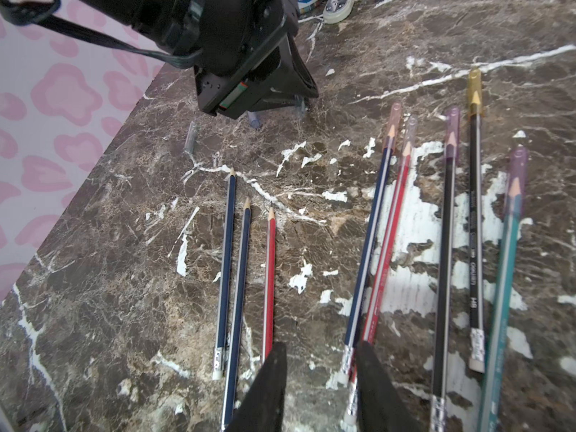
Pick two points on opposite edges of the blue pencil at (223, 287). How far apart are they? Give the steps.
Real size ≈ 17.6 cm
Edge pixels: (217, 379), (233, 168)
Size in the image = √((233 − 217)² + (379 − 168)²) = 212 px
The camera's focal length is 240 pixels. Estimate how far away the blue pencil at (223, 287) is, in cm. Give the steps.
Distance from the camera = focal length × real size ÷ size in the image = 240 × 17.6 ÷ 212 = 19.9 cm
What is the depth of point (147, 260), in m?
0.26
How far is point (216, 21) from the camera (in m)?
0.14
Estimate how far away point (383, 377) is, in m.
0.07
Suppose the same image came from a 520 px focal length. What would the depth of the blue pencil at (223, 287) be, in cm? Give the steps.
Distance from the camera = focal length × real size ÷ size in the image = 520 × 17.6 ÷ 212 = 43.2 cm
